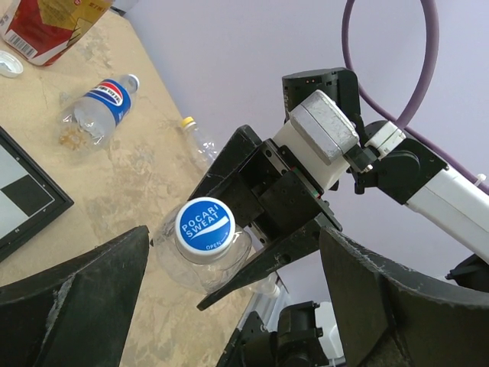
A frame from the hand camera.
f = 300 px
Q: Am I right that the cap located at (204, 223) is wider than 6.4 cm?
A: No.
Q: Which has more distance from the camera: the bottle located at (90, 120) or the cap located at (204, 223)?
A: The bottle.
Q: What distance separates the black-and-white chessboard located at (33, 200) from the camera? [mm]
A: ~297 mm.
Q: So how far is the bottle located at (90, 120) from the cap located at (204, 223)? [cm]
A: ~29.9 cm.
